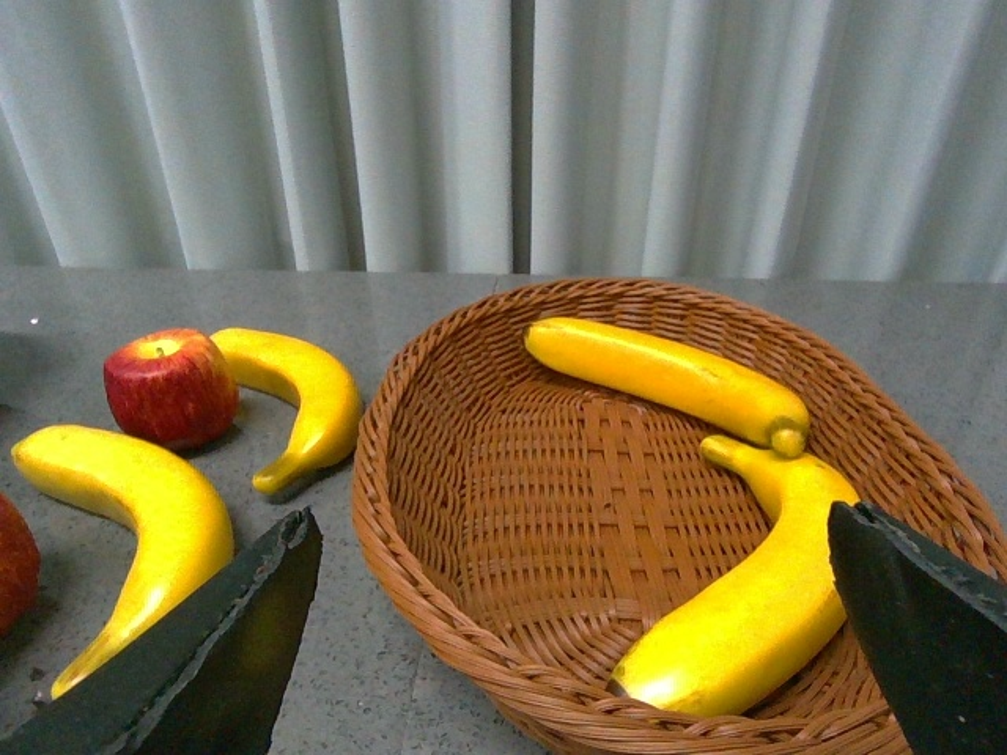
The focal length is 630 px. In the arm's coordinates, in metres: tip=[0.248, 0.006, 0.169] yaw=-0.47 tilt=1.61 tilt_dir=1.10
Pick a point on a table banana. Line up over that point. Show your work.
Table banana: pixel (680, 376)
Going straight down, the gripper lands: below the image
Offset right in the image ≈ 0.095 m
Offset up in the image ≈ 0.260 m
Image right, in the arm's axes = (cos(yaw), sin(yaw)) = (cos(-0.47), sin(-0.47)) = (0.892, -0.453)
Image up, in the arm's axes = (-sin(yaw), cos(yaw)) = (0.453, 0.892)
Move = offset right × image right + offset up × image up = 0.095 × (0.892, -0.453) + 0.260 × (0.453, 0.892) = (0.203, 0.189) m
Target = tip + move = (0.248, 0.006) + (0.203, 0.189) = (0.451, 0.195) m
Length of the move = √(0.203² + 0.189²) = 0.277 m
Already lined up (within 0.02 m)? 0.277 ≥ 0.02, so no
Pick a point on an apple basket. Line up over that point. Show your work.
Apple basket: pixel (540, 510)
Going straight down, the gripper lands: below the image
Offset right in the image ≈ 0.007 m
Offset up in the image ≈ 0.178 m
Image right, in the arm's axes = (cos(yaw), sin(yaw)) = (cos(-0.47), sin(-0.47)) = (0.892, -0.453)
Image up, in the arm's axes = (-sin(yaw), cos(yaw)) = (0.453, 0.892)
Move = offset right × image right + offset up × image up = 0.007 × (0.892, -0.453) + 0.178 × (0.453, 0.892) = (0.087, 0.156) m
Target = tip + move = (0.248, 0.006) + (0.087, 0.156) = (0.335, 0.162) m
Length of the move = √(0.087² + 0.156²) = 0.179 m
Already lined up (within 0.02 m)? 0.179 ≥ 0.02, so no
